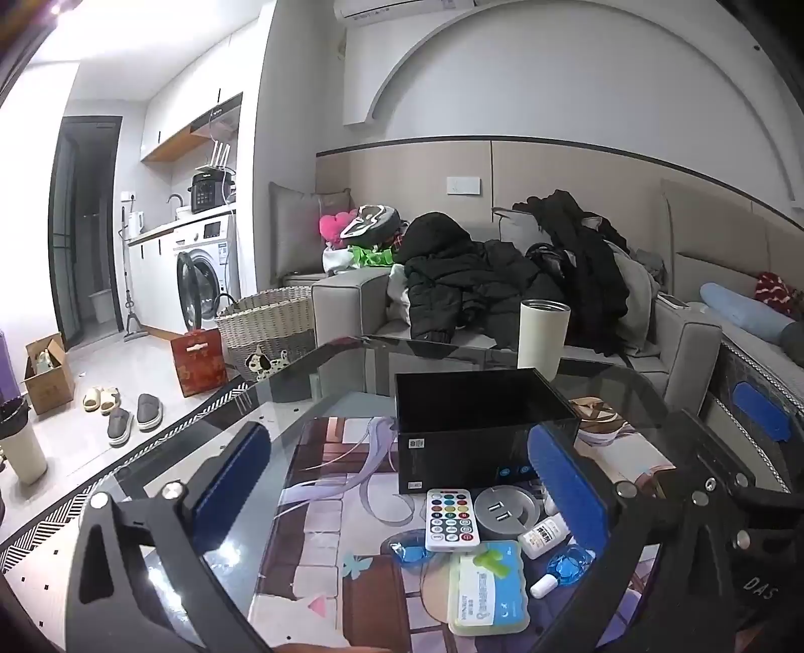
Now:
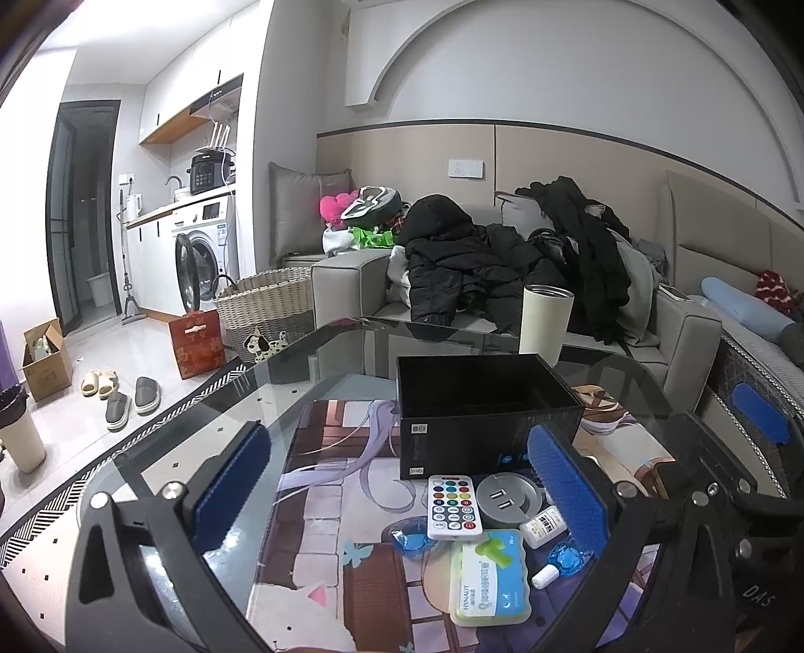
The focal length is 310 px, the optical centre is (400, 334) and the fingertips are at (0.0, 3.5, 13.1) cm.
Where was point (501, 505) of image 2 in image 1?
[499, 517]
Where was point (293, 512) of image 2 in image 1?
[294, 525]
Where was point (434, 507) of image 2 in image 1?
[432, 520]
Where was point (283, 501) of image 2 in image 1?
[284, 514]
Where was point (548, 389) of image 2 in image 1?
[545, 402]
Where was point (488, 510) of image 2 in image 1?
[486, 522]
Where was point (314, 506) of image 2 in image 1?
[315, 520]
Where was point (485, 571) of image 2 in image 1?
[483, 581]
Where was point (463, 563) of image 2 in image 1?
[461, 574]
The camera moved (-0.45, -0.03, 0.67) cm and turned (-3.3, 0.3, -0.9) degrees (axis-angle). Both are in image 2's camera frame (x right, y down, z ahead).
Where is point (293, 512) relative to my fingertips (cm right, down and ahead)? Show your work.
Match in image 1: (294, 525)
Lens distortion: too large to triangulate
Depth ≈ 22.0 cm
Right of the camera ≈ -9.0 cm
Down from the camera ≈ 15.1 cm
From the fingertips = (right, down, depth) - fingertips = (-9.0, 15.1, 22.0) - (0.0, 3.5, 13.1) = (-9.0, 11.6, 8.9) cm
Between the fingers? no
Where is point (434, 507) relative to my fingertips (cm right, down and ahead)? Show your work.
Match in image 1: (432, 520)
Lens distortion: too large to triangulate
Depth ≈ 21.5 cm
Right of the camera ≈ 2.7 cm
Down from the camera ≈ 13.6 cm
From the fingertips = (right, down, depth) - fingertips = (2.7, 13.6, 21.5) - (0.0, 3.5, 13.1) = (2.7, 10.1, 8.4) cm
Between the fingers? no
